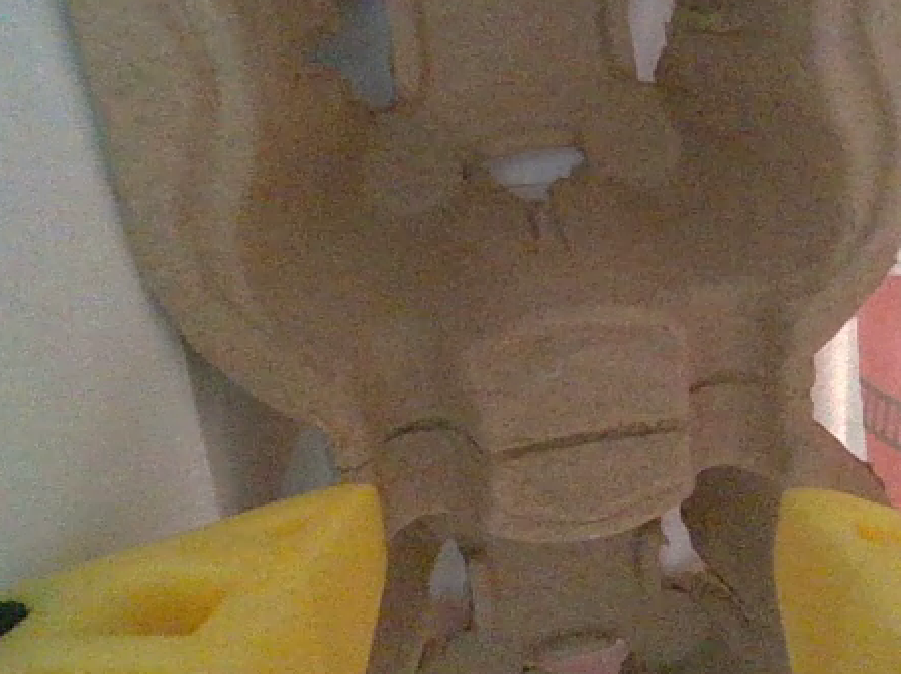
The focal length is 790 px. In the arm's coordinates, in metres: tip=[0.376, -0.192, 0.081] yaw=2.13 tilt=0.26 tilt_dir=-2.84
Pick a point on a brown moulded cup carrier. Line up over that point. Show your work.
Brown moulded cup carrier: pixel (528, 59)
Spot straight below the gripper: (578, 527)
Gap right in the image ≈ -0.005 m
Gap up in the image ≈ 0.054 m
Image right, in the arm's axes = (cos(yaw), sin(yaw)) = (cos(2.13), sin(2.13)) = (-0.531, 0.848)
Image up, in the arm's axes = (-sin(yaw), cos(yaw)) = (-0.848, -0.531)
Move = gap right · image right + gap up · image up = -0.005 · (-0.531, 0.848) + 0.054 · (-0.848, -0.531) = (-0.043, -0.033) m
New position = tip + move = (0.376, -0.192) + (-0.043, -0.033) = (0.333, -0.225) m
Length of the move = √((-0.043)² + (-0.033)²) = 0.054 m
Lined up already (within 0.02 m)? 0.054 ≥ 0.02, so no
